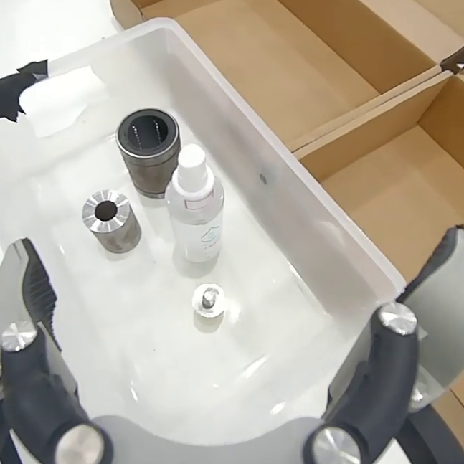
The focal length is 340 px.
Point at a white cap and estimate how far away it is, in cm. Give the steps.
Pixel: (192, 158)
Edges: (192, 143), (195, 192)
Size in pixels = √((195 - 192)² + (192 - 143)²) = 49 px
True size ≈ 2.8 cm
Distance from the camera = focal length · true size / size in pixels = 340 · 2.8 / 49 = 19.4 cm
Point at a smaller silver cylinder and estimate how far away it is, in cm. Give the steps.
Pixel: (109, 216)
Edges: (91, 195), (135, 245)
Size in pixels = √((135 - 91)² + (245 - 195)²) = 67 px
True size ≈ 5.6 cm
Distance from the camera = focal length · true size / size in pixels = 340 · 5.6 / 67 = 28.4 cm
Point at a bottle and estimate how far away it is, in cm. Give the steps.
Pixel: (195, 195)
Edges: (166, 203), (223, 203)
Size in pixels = 223 - 166 = 57 px
True size ≈ 3.6 cm
Distance from the camera = focal length · true size / size in pixels = 340 · 3.6 / 57 = 21.5 cm
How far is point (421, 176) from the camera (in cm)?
34.6
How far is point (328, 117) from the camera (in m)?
0.371
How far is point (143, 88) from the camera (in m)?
0.333
